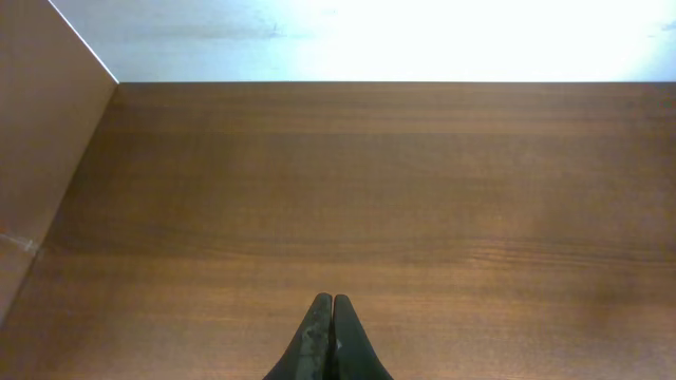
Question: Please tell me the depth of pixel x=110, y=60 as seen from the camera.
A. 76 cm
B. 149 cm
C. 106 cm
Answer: A

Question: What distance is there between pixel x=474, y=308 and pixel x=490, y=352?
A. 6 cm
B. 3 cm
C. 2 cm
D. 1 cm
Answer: A

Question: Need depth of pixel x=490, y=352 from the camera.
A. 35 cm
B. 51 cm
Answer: B

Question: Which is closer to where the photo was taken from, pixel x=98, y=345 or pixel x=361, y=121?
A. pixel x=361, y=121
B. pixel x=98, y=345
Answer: B

